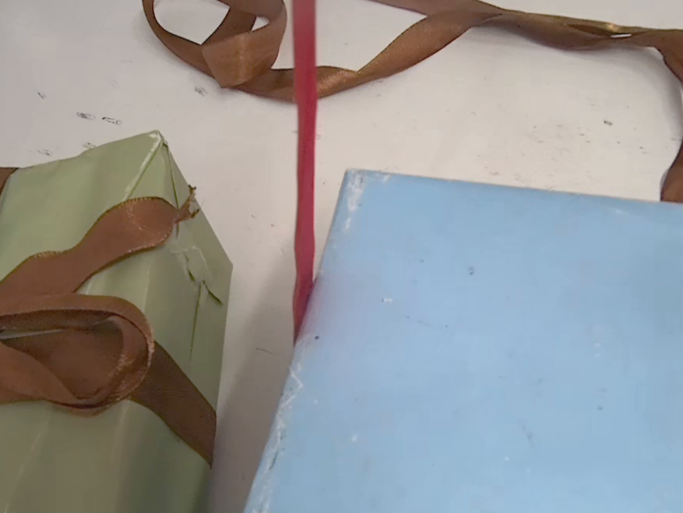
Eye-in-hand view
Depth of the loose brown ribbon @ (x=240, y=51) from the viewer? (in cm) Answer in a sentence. The distance from the camera to the loose brown ribbon @ (x=240, y=51) is 31.5 cm.
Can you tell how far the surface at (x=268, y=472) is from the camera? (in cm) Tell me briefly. The depth of the surface at (x=268, y=472) is 11.2 cm.
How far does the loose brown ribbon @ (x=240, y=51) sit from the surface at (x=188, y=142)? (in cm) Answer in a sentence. The Euclidean distance from the surface at (x=188, y=142) to the loose brown ribbon @ (x=240, y=51) measures 5.7 cm.
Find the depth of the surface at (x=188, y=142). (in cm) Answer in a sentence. The surface at (x=188, y=142) appears at a camera distance of 30.5 cm.
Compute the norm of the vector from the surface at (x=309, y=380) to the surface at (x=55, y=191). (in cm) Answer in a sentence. The real-world distance between the surface at (x=309, y=380) and the surface at (x=55, y=191) is approximately 12.0 cm.
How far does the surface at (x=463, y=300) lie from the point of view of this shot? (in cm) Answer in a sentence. As far as I can tell, the surface at (x=463, y=300) is 13.5 cm from the camera.
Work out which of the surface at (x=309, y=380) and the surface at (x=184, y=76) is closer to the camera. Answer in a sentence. Weighing the surface at (x=309, y=380) against the surface at (x=184, y=76) for camera distance, the nearer is the surface at (x=309, y=380).
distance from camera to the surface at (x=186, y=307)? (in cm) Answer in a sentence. The surface at (x=186, y=307) has a depth from the camera of 18.2 cm.
